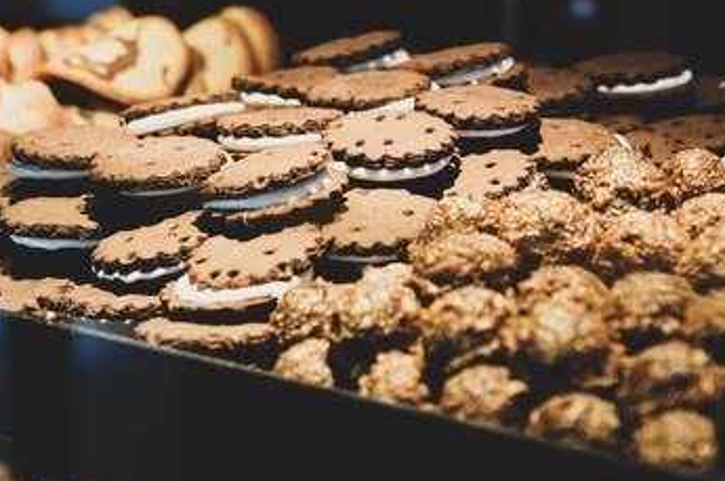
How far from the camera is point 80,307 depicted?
176cm

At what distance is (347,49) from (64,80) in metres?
0.50

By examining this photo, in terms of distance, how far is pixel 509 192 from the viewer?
1.88m

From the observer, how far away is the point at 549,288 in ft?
4.68

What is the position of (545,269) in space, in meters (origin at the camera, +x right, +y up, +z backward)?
(0.19, -0.03, -1.47)

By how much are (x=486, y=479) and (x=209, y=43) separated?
5.76 ft

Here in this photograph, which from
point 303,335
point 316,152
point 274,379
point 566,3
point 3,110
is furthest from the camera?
point 566,3

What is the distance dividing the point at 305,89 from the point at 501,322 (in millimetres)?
969

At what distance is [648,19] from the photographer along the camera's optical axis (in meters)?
3.62

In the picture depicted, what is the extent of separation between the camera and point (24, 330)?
1539 mm

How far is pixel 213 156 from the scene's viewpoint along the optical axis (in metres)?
1.95

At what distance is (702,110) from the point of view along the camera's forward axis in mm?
2319

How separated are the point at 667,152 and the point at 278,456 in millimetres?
983

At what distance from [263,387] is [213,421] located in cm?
8

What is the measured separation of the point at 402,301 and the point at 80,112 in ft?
3.68

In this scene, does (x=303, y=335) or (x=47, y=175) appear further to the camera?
(x=47, y=175)

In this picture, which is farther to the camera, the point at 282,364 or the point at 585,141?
the point at 585,141

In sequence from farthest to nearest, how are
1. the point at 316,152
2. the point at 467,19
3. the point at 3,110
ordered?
the point at 467,19, the point at 3,110, the point at 316,152

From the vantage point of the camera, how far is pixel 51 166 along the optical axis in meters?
2.04

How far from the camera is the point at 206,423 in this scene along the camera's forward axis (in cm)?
134

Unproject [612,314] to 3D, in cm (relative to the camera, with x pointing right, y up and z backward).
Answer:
(24, -7, -137)

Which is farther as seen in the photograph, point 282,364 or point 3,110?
point 3,110

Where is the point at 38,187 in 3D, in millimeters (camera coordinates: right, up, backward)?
(-474, 76, -2084)
